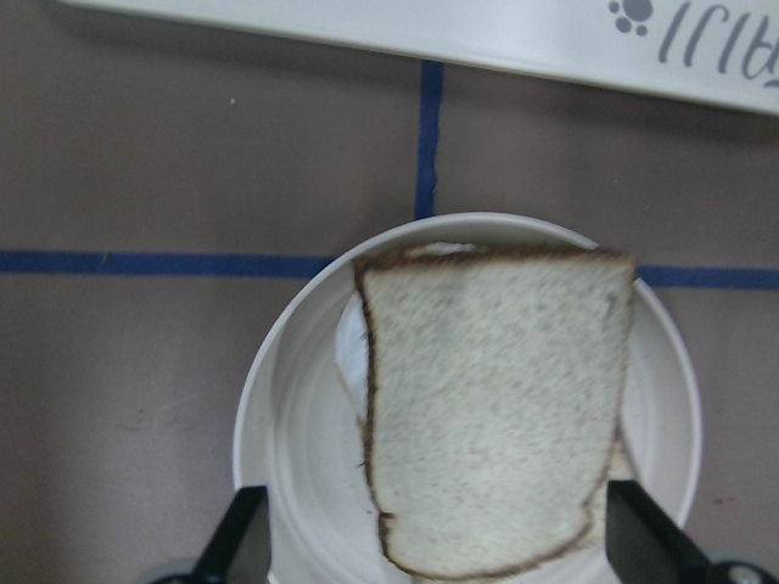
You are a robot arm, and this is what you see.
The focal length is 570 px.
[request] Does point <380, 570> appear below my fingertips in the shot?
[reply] Yes.
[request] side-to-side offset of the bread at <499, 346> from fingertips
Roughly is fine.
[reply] 28 mm right.
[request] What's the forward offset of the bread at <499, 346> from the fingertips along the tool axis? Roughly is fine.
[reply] 54 mm.
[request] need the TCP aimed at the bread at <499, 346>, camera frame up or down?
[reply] Up.
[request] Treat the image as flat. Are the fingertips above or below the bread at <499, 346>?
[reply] Below.
